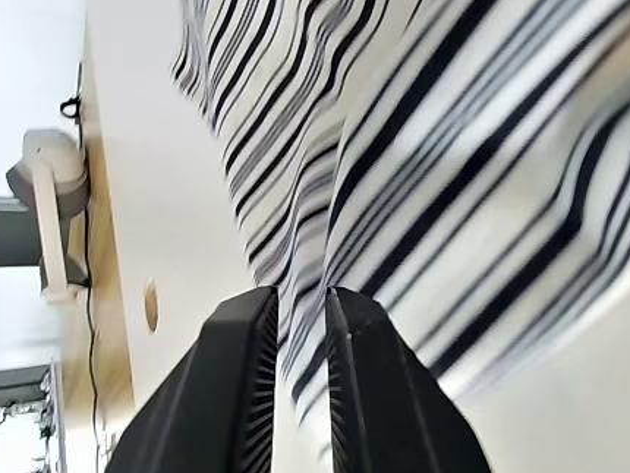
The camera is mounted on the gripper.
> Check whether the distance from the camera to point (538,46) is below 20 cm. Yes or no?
yes
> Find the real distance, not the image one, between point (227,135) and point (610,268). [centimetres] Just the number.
17.2
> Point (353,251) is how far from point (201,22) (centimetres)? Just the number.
17.8
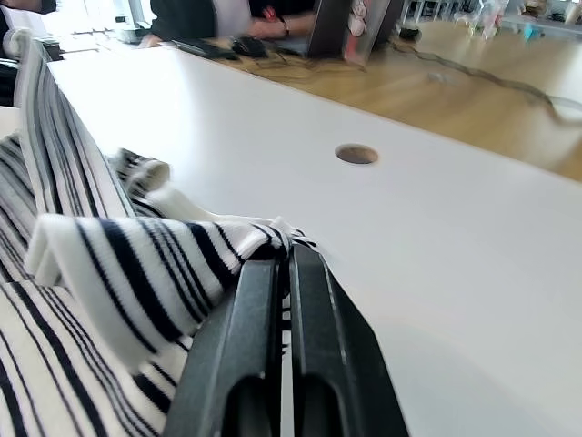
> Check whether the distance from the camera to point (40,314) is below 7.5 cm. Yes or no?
no
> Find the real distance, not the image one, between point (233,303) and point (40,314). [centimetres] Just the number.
15.1
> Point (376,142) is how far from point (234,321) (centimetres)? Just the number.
32.4
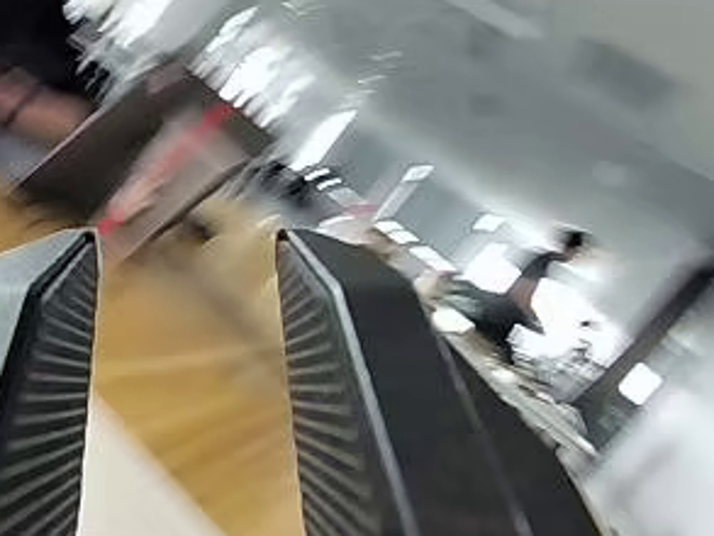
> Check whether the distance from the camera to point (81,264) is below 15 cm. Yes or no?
yes
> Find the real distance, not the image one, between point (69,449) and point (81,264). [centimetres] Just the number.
2.1
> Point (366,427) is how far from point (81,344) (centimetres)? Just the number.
3.8
